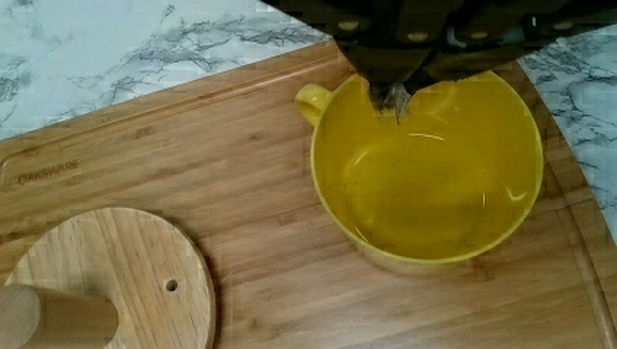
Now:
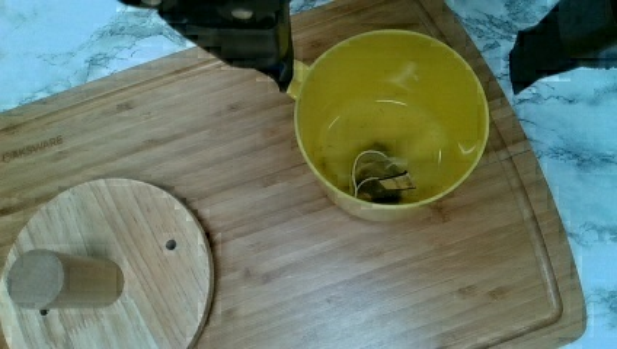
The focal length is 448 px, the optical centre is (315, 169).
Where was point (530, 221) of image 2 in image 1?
[592, 285]
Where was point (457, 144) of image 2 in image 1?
[505, 188]
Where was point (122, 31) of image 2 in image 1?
[152, 55]
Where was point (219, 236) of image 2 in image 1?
[226, 278]
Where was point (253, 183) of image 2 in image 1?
[269, 221]
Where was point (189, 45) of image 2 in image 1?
[219, 71]
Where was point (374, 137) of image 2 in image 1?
[408, 175]
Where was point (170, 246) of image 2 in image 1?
[171, 287]
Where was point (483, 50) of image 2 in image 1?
[537, 83]
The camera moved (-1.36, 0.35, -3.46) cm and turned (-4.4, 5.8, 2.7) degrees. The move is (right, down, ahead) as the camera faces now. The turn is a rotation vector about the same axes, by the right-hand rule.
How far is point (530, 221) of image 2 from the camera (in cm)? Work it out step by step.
Same point in image 1: (592, 285)
Lens distortion: small
Without the rotation = (592, 285) rotated by (4.4, -5.8, -2.7) degrees = (533, 233)
Parallax in y = 233 − 221 = 12 px
Pixels from centre = 233 − 169 = 64 px
Depth = (focal length × move down − pixels from centre × move ahead) / parallax = (448 × 0.35 − 64 × (-3.46)) / 12 = (156.8 − (-221.44)) / 12 = 378.24 / 12 = 31.5 cm
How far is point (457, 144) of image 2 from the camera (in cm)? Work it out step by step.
Same point in image 1: (505, 188)
Lens distortion: small
Without the rotation = (505, 188) rotated by (4.4, -5.8, -2.7) degrees = (453, 146)
Parallax in x = 453 − 457 = -4 px, too small to triangulate
Depth by eye ≈ 28.8 cm
